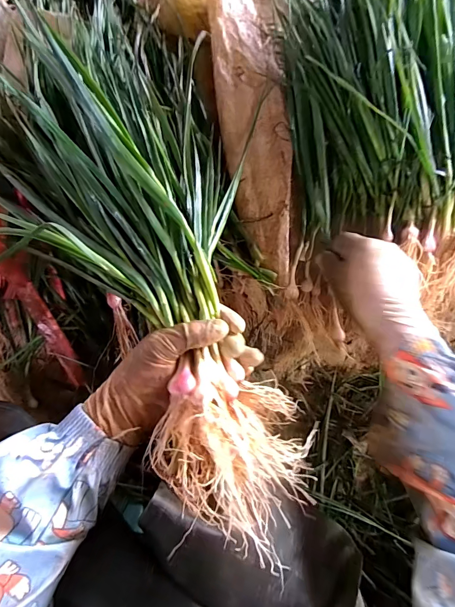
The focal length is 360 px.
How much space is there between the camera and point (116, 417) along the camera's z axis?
0.896 ft

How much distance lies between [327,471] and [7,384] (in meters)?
0.546

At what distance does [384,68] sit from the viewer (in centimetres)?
39.3

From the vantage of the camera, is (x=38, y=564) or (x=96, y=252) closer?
(x=38, y=564)

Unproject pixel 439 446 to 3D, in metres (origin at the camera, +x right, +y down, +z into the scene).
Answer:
(0.154, 0.106, 0.274)

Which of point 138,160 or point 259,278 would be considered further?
point 259,278

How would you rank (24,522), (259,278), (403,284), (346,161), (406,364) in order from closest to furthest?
(24,522) < (406,364) < (403,284) < (259,278) < (346,161)

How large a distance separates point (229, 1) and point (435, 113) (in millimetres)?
317

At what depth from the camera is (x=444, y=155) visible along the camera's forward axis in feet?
1.322

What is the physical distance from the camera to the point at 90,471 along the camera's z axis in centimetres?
25.8

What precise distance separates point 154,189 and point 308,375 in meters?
0.521

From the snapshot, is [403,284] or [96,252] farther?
[403,284]

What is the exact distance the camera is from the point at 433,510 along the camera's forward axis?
0.917 ft

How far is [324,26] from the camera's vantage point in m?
0.441

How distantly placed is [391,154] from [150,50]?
37.9cm

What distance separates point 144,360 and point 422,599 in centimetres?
23.7

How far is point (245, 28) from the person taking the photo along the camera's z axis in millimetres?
499

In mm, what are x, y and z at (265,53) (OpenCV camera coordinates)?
(48, -332, 496)

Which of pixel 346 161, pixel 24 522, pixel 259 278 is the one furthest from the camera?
pixel 346 161

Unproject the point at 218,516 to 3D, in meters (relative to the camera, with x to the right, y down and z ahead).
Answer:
(-0.007, 0.146, 0.243)

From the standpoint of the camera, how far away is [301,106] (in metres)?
0.443

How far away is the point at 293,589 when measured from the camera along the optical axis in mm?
256

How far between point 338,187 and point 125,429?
355mm
